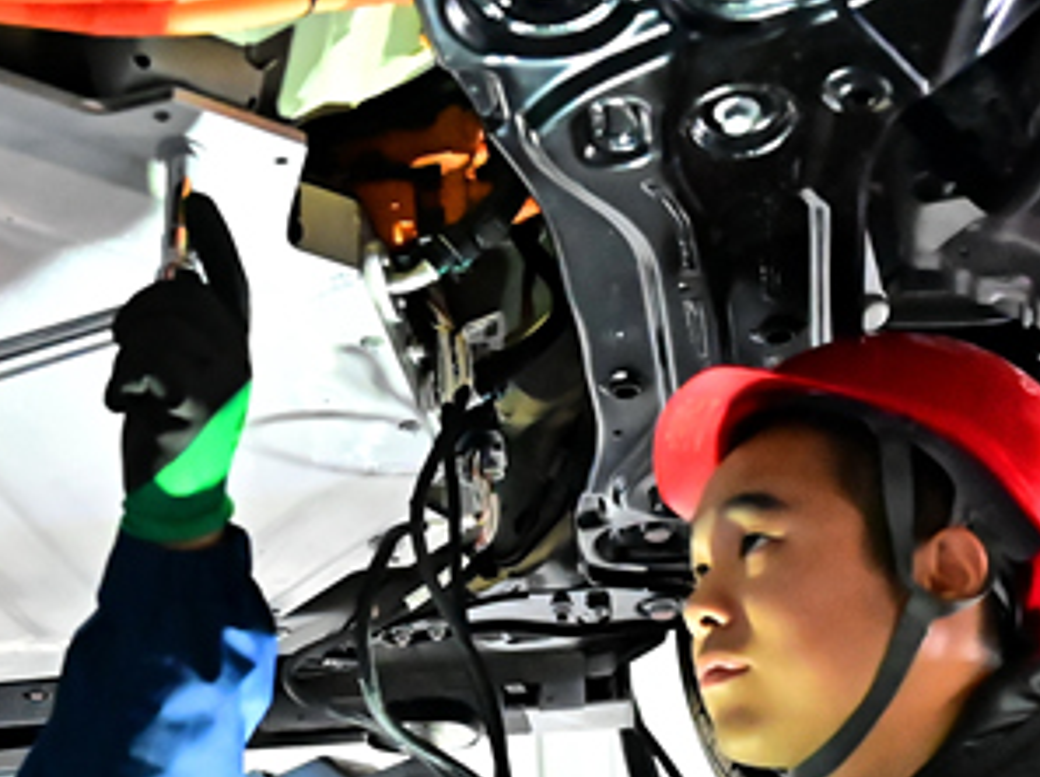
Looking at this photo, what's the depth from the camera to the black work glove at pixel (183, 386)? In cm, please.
132.8 cm
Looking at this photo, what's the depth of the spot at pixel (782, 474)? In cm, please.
133.8 cm
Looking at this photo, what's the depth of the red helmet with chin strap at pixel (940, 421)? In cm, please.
130.4 cm
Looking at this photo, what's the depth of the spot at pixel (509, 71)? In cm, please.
119.5 cm
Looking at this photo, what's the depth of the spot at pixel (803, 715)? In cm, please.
129.3 cm
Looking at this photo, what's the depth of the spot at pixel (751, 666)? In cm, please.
130.2 cm
